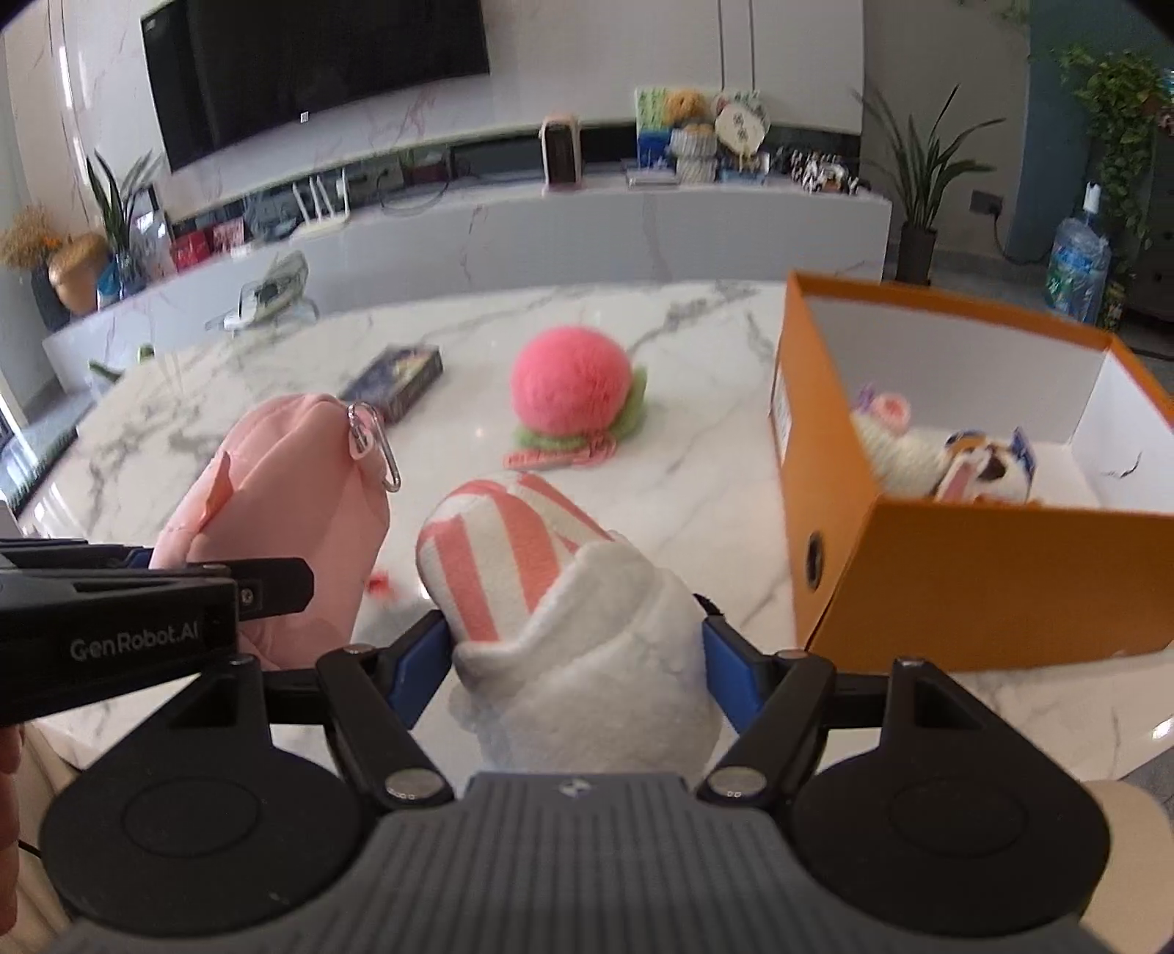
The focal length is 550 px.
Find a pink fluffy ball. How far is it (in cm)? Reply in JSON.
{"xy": [572, 376], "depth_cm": 34.4}
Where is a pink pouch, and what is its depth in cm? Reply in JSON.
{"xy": [295, 481], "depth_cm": 17.6}
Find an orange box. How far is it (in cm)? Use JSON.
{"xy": [963, 564], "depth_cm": 17.6}
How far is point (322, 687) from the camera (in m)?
0.080
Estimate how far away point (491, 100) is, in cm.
138.8
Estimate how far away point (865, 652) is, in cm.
22.6
